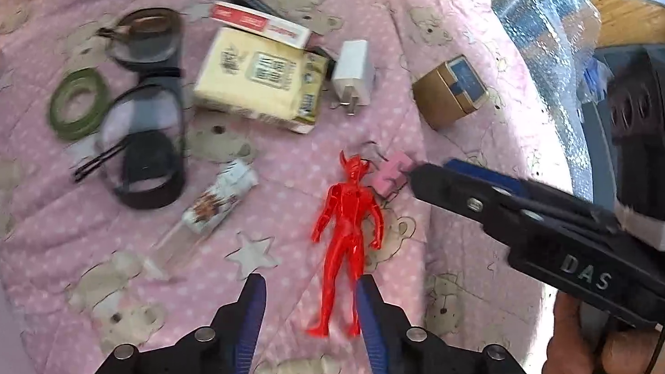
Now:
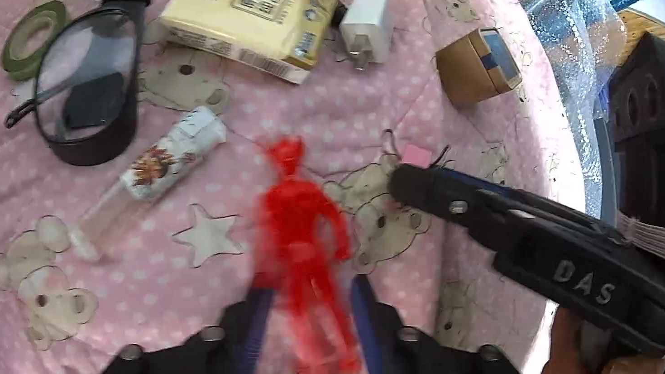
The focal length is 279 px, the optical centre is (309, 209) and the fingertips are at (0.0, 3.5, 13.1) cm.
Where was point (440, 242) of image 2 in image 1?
[423, 243]
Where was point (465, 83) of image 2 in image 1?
[438, 107]
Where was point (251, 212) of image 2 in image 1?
[282, 234]
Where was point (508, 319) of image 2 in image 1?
[501, 302]
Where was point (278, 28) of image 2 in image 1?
[285, 94]
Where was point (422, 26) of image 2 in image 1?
[399, 64]
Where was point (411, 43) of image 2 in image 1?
[391, 79]
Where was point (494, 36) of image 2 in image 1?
[461, 63]
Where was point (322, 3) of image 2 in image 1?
[316, 66]
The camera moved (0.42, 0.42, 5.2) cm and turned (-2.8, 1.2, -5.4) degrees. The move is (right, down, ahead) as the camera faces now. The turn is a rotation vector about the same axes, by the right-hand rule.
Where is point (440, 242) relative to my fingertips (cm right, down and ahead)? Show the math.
Match in image 1: (423, 243)
Lens distortion: too large to triangulate
Depth by eye ≈ 15.5 cm
Right of the camera ≈ 8.0 cm
Down from the camera ≈ 2.0 cm
From the fingertips = (right, down, depth) - fingertips = (8.0, 2.0, 15.5) - (0.0, 3.5, 13.1) = (8.0, -1.5, 2.4) cm
Between the fingers? no
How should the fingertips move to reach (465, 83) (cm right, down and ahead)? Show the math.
Match in image 1: (438, 107)
Lens distortion: too large to triangulate
Depth by eye ≈ 17.8 cm
Right of the camera ≈ 12.3 cm
Down from the camera ≈ -10.0 cm
From the fingertips = (right, down, depth) - fingertips = (12.3, -10.0, 17.8) - (0.0, 3.5, 13.1) = (12.3, -13.5, 4.7) cm
Between the fingers? no
